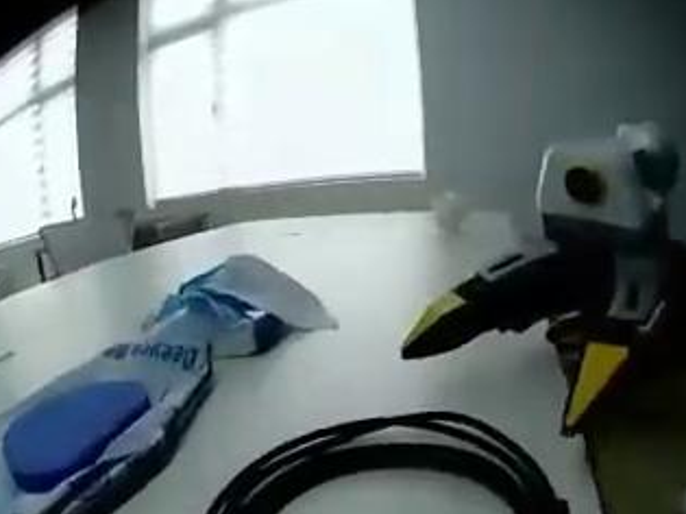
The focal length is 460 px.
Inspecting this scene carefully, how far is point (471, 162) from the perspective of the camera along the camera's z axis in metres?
2.262

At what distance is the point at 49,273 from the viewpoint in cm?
278.6

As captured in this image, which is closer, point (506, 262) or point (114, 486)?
point (114, 486)

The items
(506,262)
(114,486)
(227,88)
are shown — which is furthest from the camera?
(227,88)

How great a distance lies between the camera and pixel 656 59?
1.819m

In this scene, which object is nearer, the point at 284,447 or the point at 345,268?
the point at 284,447

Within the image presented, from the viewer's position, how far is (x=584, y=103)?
6.590 feet

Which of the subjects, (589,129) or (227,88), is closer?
(589,129)

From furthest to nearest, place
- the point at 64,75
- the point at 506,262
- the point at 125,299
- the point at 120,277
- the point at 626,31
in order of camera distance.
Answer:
the point at 64,75, the point at 626,31, the point at 120,277, the point at 125,299, the point at 506,262

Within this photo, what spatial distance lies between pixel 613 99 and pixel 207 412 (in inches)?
93.95

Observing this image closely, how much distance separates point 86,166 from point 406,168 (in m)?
2.298

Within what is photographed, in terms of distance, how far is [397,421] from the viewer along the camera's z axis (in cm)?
21.2

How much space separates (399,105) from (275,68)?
30.03 inches

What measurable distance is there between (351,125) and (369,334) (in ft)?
7.339

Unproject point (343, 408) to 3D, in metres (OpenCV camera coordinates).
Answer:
(-0.001, 0.085, 0.252)

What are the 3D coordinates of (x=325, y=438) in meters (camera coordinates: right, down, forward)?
(-0.009, 0.085, 0.206)

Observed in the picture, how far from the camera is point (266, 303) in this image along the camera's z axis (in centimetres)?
40.0

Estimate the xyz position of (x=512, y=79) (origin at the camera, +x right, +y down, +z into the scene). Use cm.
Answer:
(80.9, -94.2, 211.6)

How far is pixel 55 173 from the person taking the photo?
3.162 meters

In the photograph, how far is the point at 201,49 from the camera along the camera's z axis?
2.652 meters

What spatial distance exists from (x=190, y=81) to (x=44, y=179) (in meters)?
1.596

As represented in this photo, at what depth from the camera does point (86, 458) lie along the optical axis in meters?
0.192

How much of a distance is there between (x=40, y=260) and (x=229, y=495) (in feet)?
10.828
